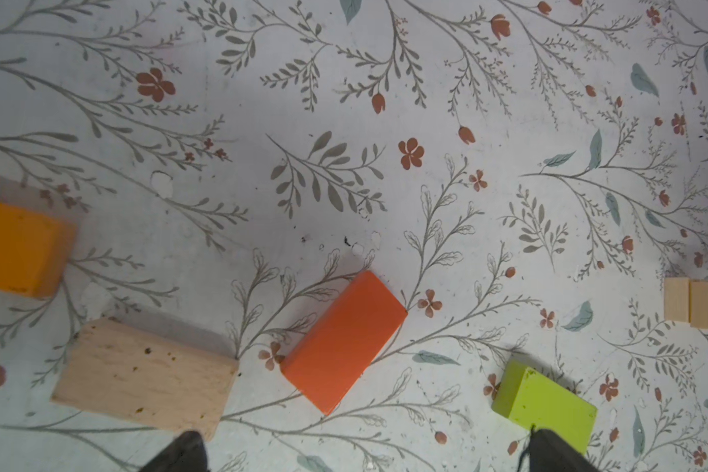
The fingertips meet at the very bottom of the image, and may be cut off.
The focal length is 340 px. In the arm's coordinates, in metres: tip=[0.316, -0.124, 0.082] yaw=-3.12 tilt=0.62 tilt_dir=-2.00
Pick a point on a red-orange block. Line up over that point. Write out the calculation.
Red-orange block: at (346, 342)
Where the gripper would land: (326, 386)
Gap right in the picture ≈ 0.009 m
Gap up in the picture ≈ 0.019 m
Picture right, in the arm's axes = (cos(yaw), sin(yaw)) = (cos(-3.12), sin(-3.12)) = (-1.000, -0.022)
Picture up, in the arm's axes = (-sin(yaw), cos(yaw)) = (0.022, -1.000)
Move = gap right × picture right + gap up × picture up = 0.009 × (-1.000, -0.022) + 0.019 × (0.022, -1.000) = (-0.009, -0.019) m
Target = tip + move = (0.316, -0.124) + (-0.009, -0.019) = (0.307, -0.143) m
Length of the move = √((-0.009)² + (-0.019)²) = 0.021 m
Lined up already (within 0.02 m)? 0.021 ≥ 0.02, so no
